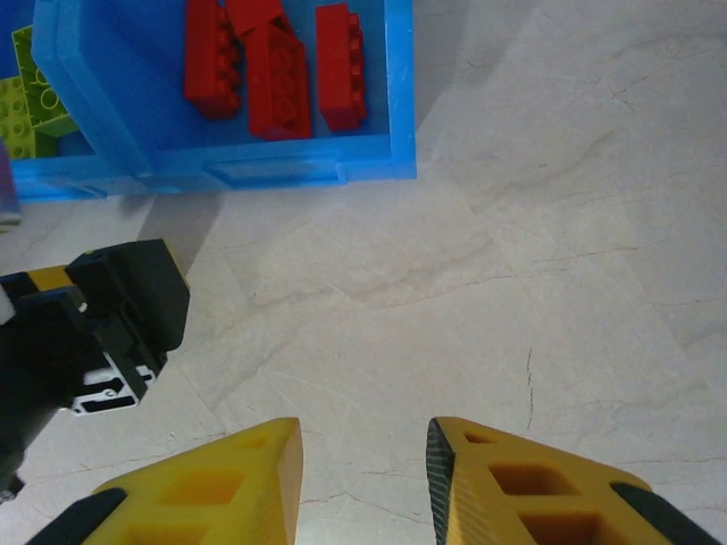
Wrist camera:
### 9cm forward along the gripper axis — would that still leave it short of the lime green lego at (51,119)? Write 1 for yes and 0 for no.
1

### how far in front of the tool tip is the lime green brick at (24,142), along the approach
23.1cm

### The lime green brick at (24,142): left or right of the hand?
left

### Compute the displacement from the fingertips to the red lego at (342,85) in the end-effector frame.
1.2cm to the left, 5.7cm up and 20.7cm forward

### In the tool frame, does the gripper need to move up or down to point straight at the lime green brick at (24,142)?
up

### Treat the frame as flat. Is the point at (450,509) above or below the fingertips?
below

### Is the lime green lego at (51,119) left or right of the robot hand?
left

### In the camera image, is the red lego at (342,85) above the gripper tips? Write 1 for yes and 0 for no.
1

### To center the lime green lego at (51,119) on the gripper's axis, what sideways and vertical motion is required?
19.3cm to the left and 3.7cm up

